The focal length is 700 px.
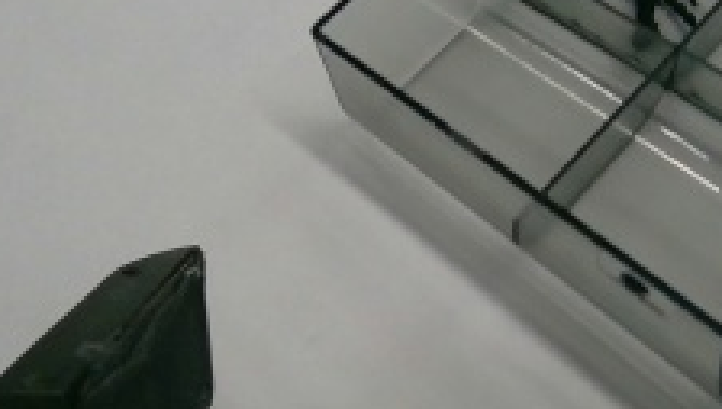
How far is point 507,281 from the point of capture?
0.176m

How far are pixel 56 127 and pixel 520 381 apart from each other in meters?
0.162

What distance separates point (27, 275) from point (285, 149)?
0.082 metres

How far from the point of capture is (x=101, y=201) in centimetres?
21.1

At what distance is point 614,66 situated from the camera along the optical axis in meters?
0.194

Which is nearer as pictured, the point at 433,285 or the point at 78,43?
the point at 433,285

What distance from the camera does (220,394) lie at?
0.178 meters

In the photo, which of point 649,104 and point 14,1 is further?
point 14,1

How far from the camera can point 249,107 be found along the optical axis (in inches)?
8.52

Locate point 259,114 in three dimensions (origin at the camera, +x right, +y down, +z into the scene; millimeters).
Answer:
(-30, -27, 215)

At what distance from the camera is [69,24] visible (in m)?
0.246

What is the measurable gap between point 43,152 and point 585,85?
0.538 feet

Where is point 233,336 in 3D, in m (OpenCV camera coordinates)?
(-0.033, 0.035, 0.184)

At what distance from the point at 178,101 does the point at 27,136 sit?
0.163ft

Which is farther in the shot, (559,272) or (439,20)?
(439,20)

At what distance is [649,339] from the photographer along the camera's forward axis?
0.156 metres

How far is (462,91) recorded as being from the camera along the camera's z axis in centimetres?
20.2
